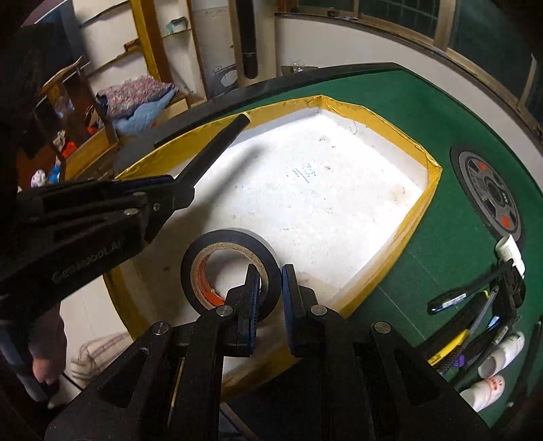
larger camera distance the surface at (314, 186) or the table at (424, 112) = The table at (424, 112)
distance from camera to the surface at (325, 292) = 14 centimeters
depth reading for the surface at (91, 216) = 7 centimeters
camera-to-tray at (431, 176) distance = 16 centimeters
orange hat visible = No
